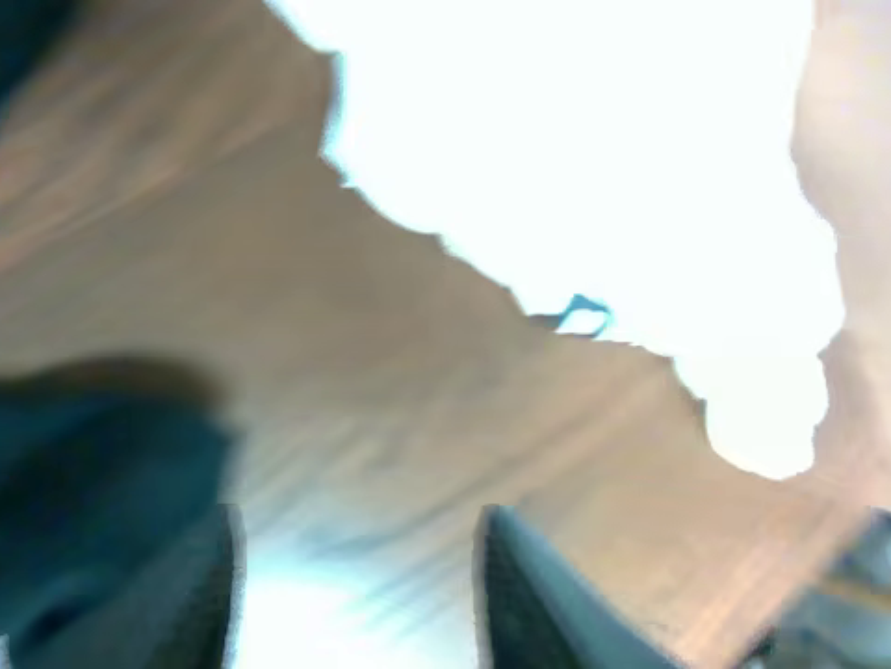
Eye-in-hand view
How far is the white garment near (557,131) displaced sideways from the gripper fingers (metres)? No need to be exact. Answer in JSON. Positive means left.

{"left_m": -0.11}

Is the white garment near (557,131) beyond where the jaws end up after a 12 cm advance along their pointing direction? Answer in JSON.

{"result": true}

